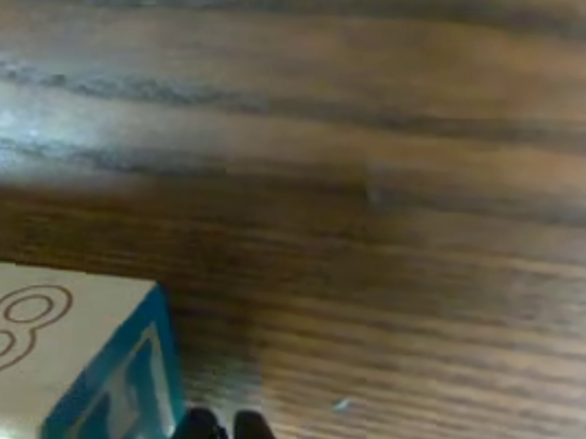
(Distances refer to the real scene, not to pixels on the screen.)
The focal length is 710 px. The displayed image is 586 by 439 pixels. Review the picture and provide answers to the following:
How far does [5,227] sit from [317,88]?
0.053 m

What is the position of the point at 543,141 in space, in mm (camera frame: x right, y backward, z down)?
(25, -74, -8)

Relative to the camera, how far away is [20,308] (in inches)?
3.63

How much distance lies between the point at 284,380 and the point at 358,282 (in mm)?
20

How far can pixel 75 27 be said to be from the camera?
3.28 inches

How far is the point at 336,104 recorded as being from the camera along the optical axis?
7.8cm

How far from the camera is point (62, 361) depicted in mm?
82

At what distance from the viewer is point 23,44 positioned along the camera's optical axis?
0.087 m

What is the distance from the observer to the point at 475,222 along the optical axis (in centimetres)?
8.0

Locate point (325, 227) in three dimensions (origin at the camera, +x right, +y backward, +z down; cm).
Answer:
(0.4, -8.6, 0.1)

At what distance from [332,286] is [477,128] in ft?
0.087

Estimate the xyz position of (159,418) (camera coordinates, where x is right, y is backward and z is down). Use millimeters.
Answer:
(-18, -96, 27)

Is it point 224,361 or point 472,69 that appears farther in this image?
point 224,361

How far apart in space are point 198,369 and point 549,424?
1.81 inches

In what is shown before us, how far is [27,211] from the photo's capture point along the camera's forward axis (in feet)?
0.324

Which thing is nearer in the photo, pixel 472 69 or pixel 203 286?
pixel 472 69

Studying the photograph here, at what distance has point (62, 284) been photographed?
97 mm

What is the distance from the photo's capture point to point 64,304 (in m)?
0.092

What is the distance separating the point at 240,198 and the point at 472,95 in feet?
0.098
